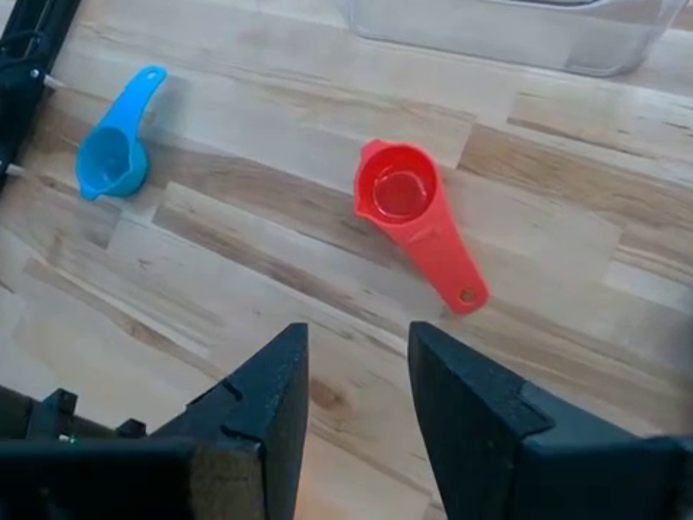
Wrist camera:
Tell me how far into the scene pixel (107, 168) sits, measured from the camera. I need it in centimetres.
Around 43.8 centimetres.

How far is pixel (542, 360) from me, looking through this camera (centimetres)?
Around 32.0 centimetres.

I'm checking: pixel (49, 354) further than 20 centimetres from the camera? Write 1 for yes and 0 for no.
1

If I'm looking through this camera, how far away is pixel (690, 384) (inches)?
Around 11.6 inches.

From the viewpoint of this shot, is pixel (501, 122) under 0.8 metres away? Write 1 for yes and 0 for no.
1

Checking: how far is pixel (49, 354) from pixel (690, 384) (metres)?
Around 0.532 metres.

